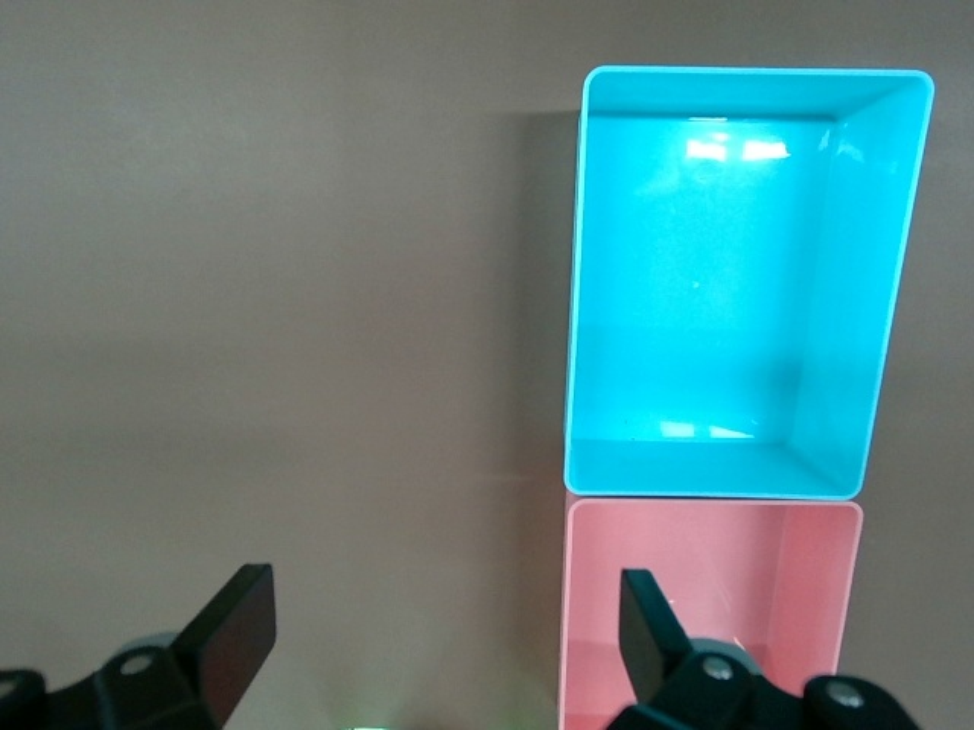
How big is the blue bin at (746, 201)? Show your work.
True size ≈ 32.1 cm
Edges: (737, 496), (758, 71)
Size in pixels = √((758 − 737)² + (496 − 71)²) = 426 px
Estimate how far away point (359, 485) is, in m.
0.587
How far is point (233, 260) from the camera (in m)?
0.540
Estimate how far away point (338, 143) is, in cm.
51.5
